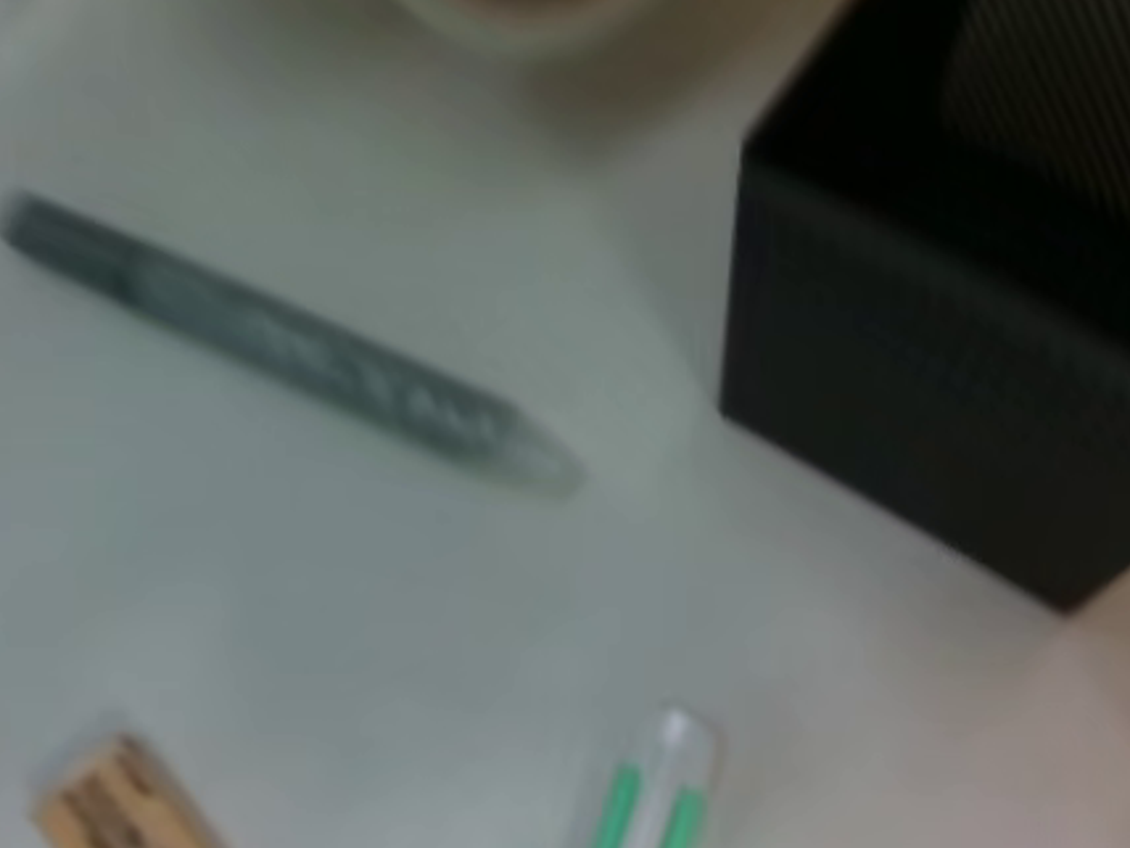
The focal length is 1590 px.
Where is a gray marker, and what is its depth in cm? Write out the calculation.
Position in the image: (283, 344)
Edge pixels: (3, 215), (583, 478)
Span in the image = sqrt((583 - 3)^2 + (478 - 215)^2) = 637 px
Real span: about 12.8 cm
Distance from the camera = focal length * real span / span in the image = 1590 * 12.8 / 637 = 31.9 cm
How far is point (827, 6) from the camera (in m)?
0.321
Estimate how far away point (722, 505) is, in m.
0.293
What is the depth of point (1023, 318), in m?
0.194
